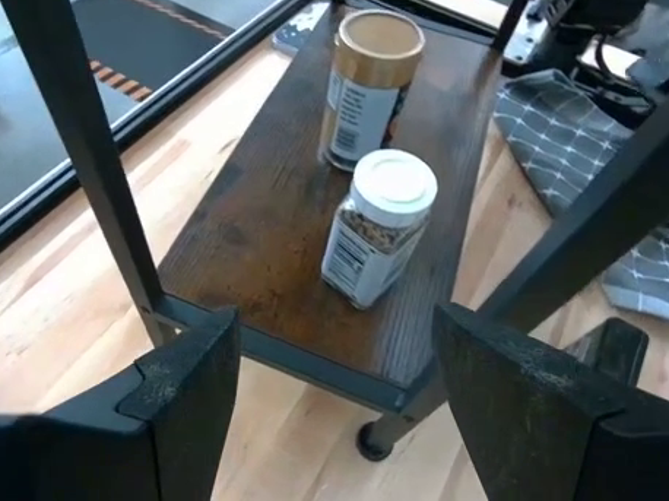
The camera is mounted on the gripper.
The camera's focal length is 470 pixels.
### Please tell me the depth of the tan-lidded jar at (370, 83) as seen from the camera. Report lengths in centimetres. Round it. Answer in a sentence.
The z-distance from the camera to the tan-lidded jar at (370, 83) is 33 cm.

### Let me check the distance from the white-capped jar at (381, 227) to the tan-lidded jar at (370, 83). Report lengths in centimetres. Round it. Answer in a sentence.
The segment joining the white-capped jar at (381, 227) and the tan-lidded jar at (370, 83) has a length of 12 cm.

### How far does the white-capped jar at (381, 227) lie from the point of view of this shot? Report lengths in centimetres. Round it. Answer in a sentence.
From the viewpoint of this photo, the white-capped jar at (381, 227) is 27 cm away.

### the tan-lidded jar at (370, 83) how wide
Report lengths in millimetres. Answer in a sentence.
Width-wise, the tan-lidded jar at (370, 83) comes in at 55 mm.

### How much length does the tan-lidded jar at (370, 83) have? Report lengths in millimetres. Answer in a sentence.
The actual length of the tan-lidded jar at (370, 83) is close to 122 mm.

